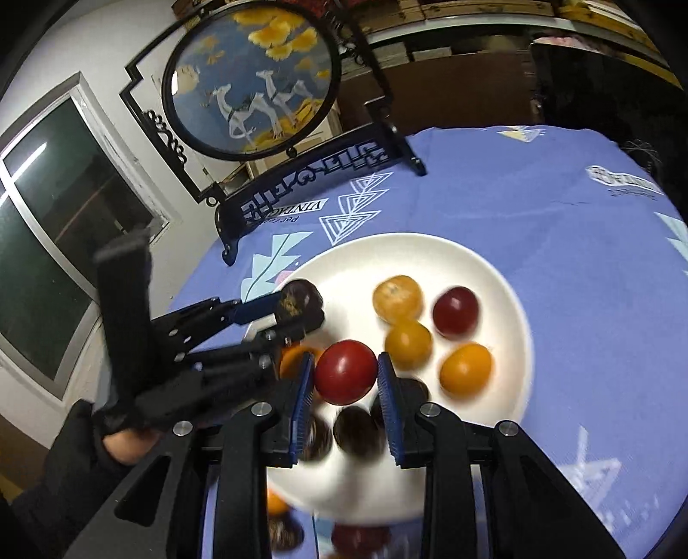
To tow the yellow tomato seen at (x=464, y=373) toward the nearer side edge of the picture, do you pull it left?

no

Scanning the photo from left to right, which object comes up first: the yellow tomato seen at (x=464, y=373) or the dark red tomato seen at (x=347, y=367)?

the dark red tomato

